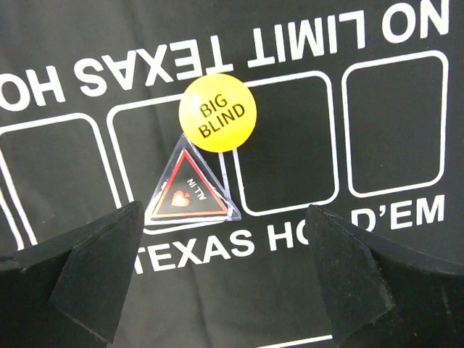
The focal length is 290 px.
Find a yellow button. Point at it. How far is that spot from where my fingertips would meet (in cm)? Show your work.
Where the fingertips would meet: pixel (224, 209), depth ≈ 14.9 cm
Yellow button: pixel (218, 105), depth ≈ 18.4 cm
Ahead = object depth − fingertip depth = 18.4 − 14.9 = 3.5 cm
Right of the fingertips ≈ -0.5 cm
Down from the fingertips ≈ -6.2 cm
Distance = √(ahead² + right² + down²) = √(3.5² + (-0.5)² + (-6.2)²) = 7.1 cm
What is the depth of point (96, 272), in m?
0.096
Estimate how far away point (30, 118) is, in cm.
18.5
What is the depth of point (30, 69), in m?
0.177
